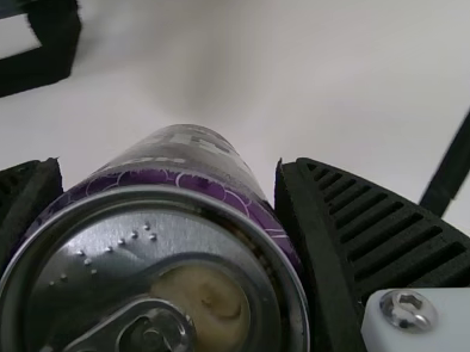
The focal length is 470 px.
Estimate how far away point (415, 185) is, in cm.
30.0
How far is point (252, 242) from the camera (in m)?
0.08
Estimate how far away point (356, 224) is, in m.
0.09
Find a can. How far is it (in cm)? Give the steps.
Location: (149, 309)
Edge pixels: (2, 277), (297, 277)
Size in the image = 297 - 2 = 295 px
Actual size ~ 5.0 cm
Distance from the camera = focal length * actual size / size in the image = 470 * 5.0 / 295 = 8.0 cm
